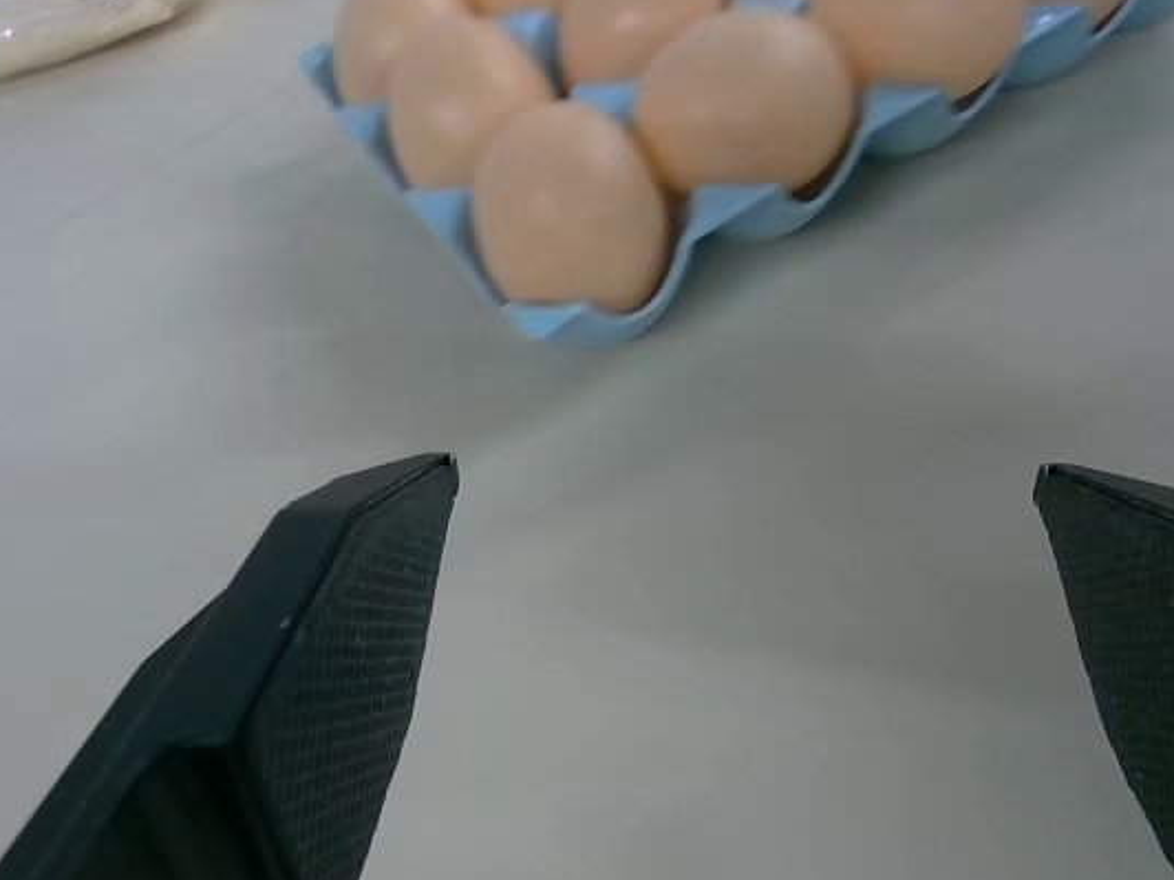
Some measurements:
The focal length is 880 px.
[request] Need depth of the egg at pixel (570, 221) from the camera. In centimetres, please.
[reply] Approx. 18.1 cm.
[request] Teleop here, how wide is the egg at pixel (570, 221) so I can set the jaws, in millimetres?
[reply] Approx. 44 mm.
